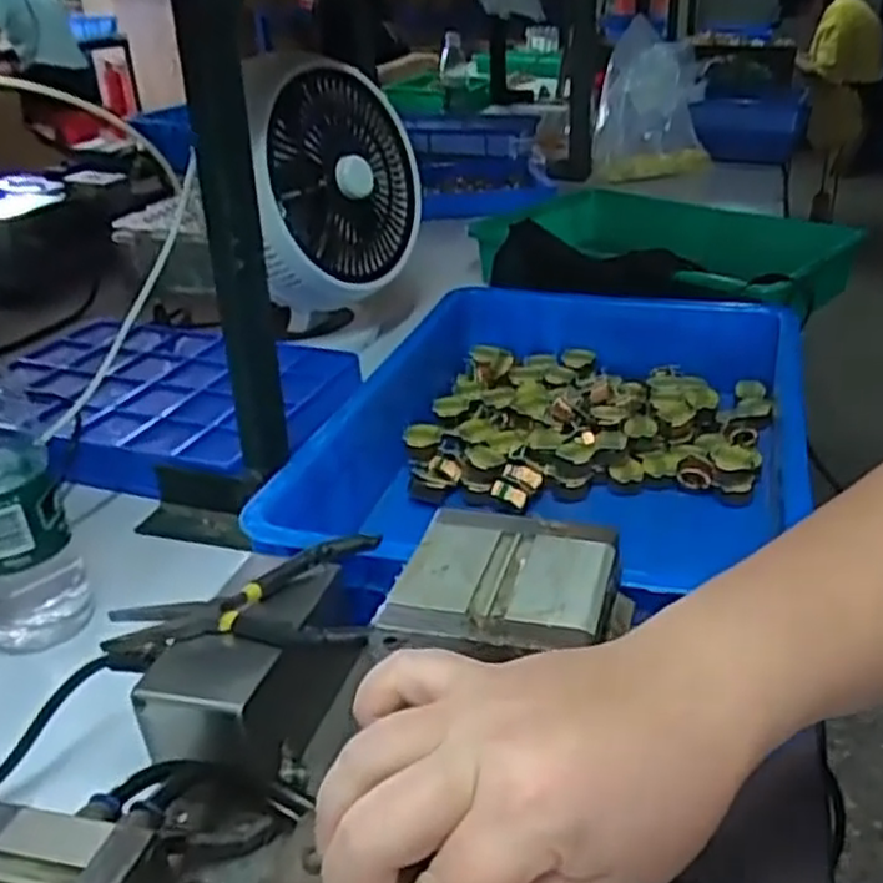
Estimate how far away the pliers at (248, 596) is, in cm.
41.6
